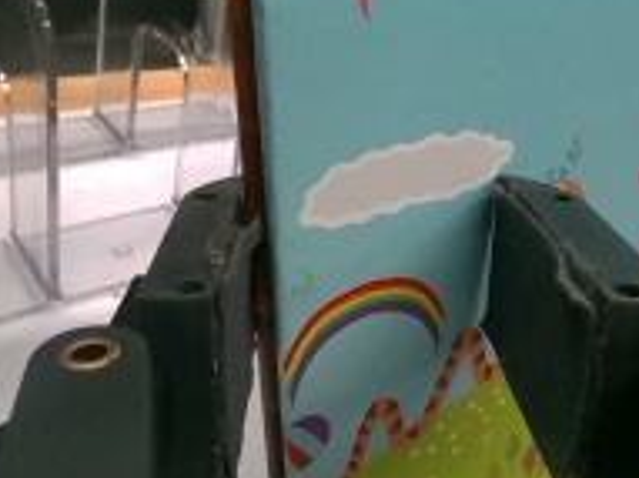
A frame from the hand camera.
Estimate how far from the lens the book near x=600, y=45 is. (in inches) about 3.9 inches
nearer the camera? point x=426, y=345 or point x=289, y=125 point x=289, y=125
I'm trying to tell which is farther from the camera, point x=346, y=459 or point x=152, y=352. point x=346, y=459
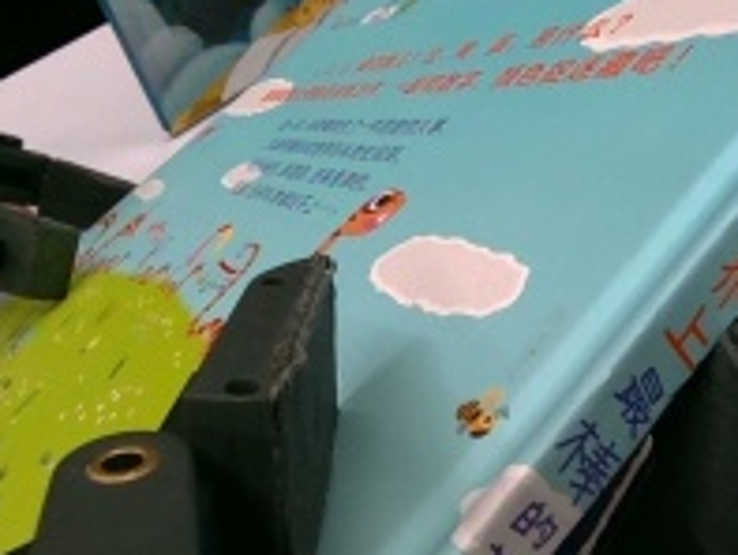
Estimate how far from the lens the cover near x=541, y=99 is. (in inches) about 6.2 inches
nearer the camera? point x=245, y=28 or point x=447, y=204 point x=447, y=204
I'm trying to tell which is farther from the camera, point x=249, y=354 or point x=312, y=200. point x=312, y=200
